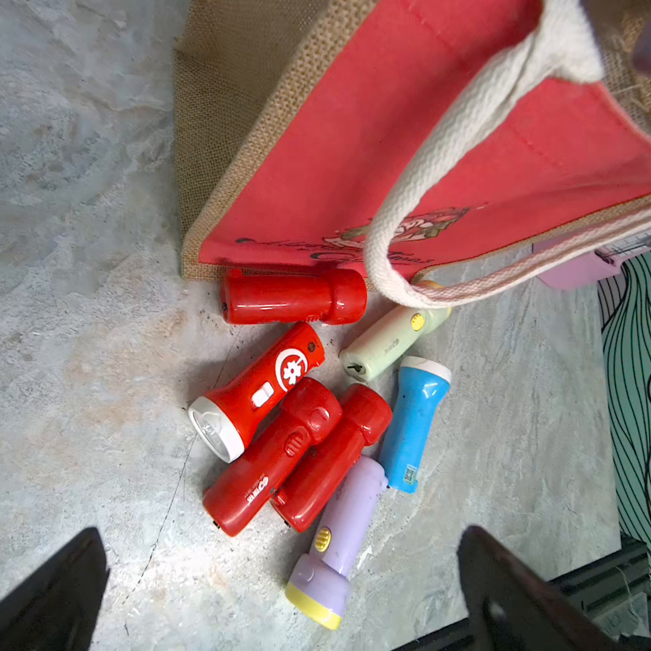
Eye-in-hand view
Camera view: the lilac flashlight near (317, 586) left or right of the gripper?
In the photo, the lilac flashlight near (317, 586) is found to the right of the gripper.

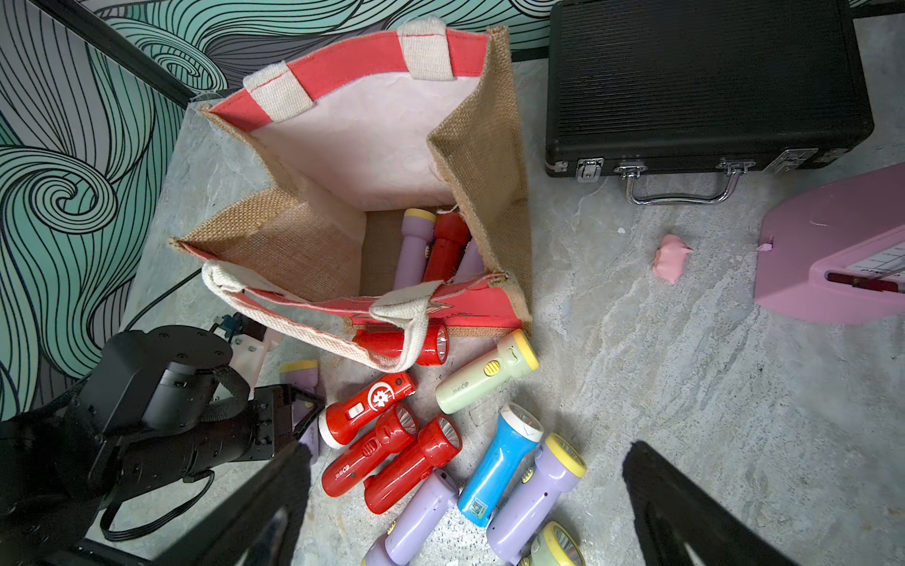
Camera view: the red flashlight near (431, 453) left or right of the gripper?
In the photo, the red flashlight near (431, 453) is found to the left of the gripper.

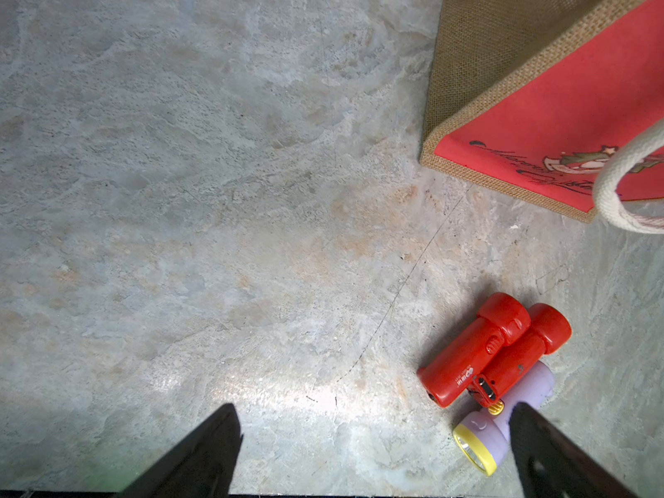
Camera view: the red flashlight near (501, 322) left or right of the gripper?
In the photo, the red flashlight near (501, 322) is found to the right of the gripper.

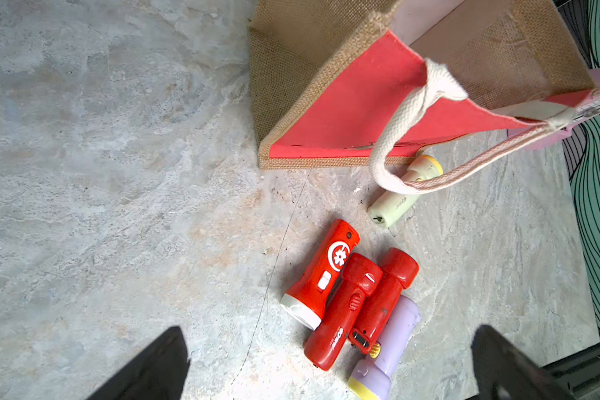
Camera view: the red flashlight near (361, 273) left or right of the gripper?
In the photo, the red flashlight near (361, 273) is found to the right of the gripper.

